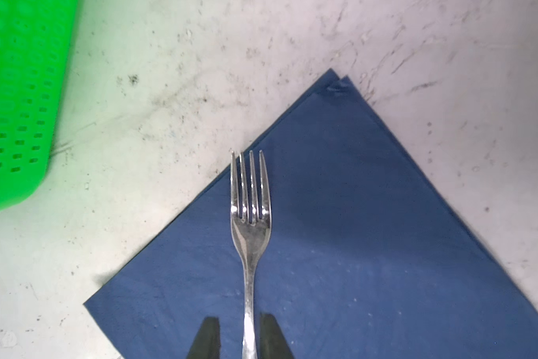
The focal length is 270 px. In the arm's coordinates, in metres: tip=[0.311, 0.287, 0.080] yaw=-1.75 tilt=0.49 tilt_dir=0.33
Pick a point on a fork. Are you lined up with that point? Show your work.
Fork: at (249, 218)
Going straight down, the gripper lands at: (258, 267)
Offset right in the picture ≈ -0.006 m
Offset up in the picture ≈ 0.025 m
Picture right, in the arm's axes = (cos(yaw), sin(yaw)) = (cos(-1.75), sin(-1.75)) = (-0.178, -0.984)
Picture up, in the arm's axes = (-sin(yaw), cos(yaw)) = (0.984, -0.178)
Move = offset right × picture right + offset up × picture up = -0.006 × (-0.178, -0.984) + 0.025 × (0.984, -0.178) = (0.026, 0.001) m
Target = tip + move = (0.311, 0.287) + (0.026, 0.001) = (0.337, 0.288) m
Distance to move = √(0.026² + 0.001²) = 0.026 m
Lined up (within 0.02 m)? 0.026 ≥ 0.02, so no
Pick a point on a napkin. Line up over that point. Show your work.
Napkin: at (417, 336)
Going straight down, the gripper lands at: (258, 267)
Offset right in the picture ≈ 0.082 m
Offset up in the picture ≈ -0.029 m
Picture right, in the arm's axes = (cos(yaw), sin(yaw)) = (cos(-1.75), sin(-1.75)) = (-0.178, -0.984)
Picture up, in the arm's axes = (-sin(yaw), cos(yaw)) = (0.984, -0.178)
Move = offset right × picture right + offset up × picture up = 0.082 × (-0.178, -0.984) + (-0.029) × (0.984, -0.178) = (-0.043, -0.076) m
Target = tip + move = (0.311, 0.287) + (-0.043, -0.076) = (0.268, 0.211) m
Distance to move = √((-0.043)² + (-0.076)²) = 0.087 m
Lined up to begin with (within 0.02 m)? 0.087 ≥ 0.02, so no
